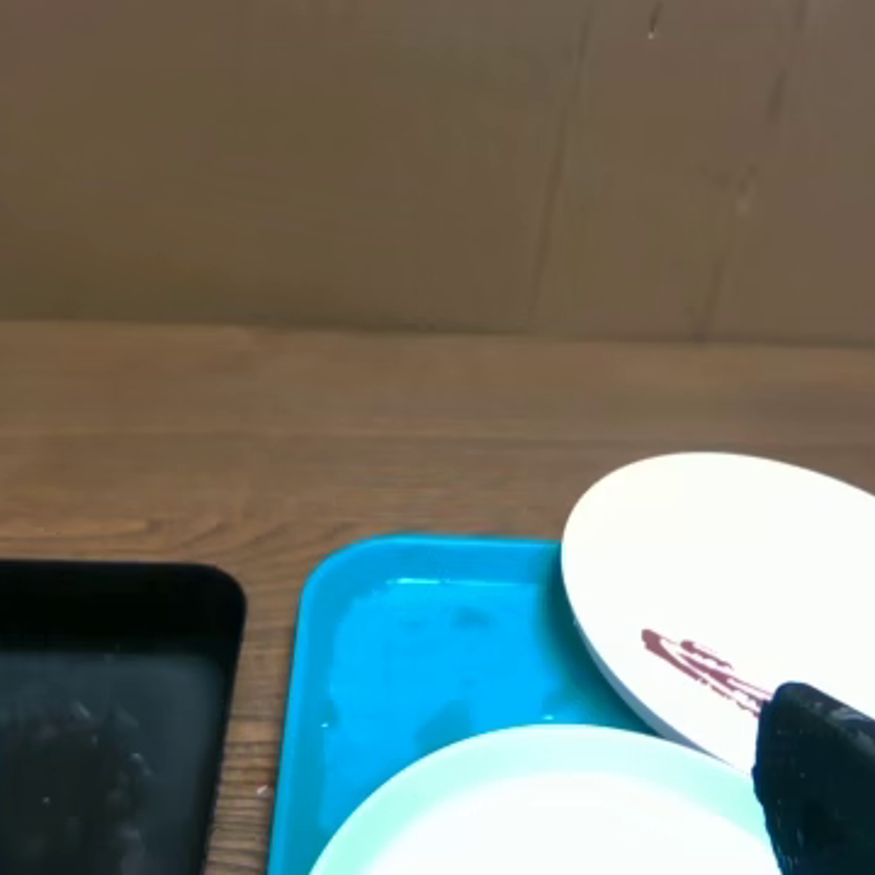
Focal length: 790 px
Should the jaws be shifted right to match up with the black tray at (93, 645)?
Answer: no
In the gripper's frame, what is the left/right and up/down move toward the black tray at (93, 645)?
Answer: left by 11 cm, down by 14 cm
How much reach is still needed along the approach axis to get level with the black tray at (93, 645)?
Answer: 17 cm
